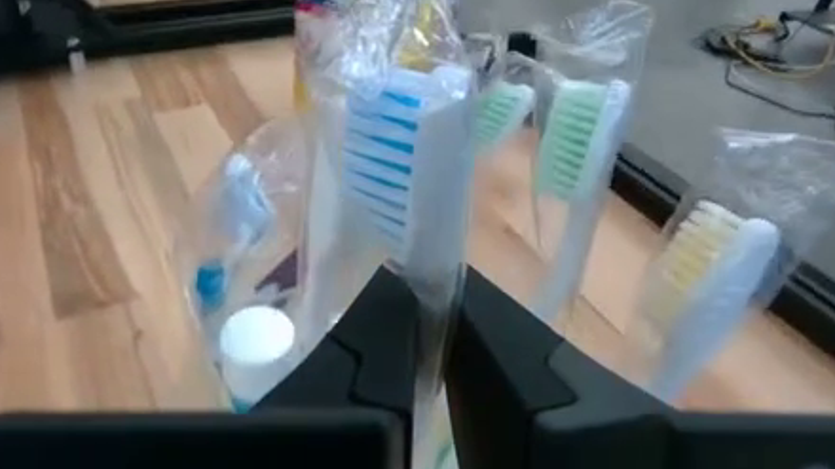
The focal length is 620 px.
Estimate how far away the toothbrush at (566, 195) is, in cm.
14.3
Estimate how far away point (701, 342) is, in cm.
12.0
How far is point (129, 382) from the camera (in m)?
0.278
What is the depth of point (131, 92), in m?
0.492
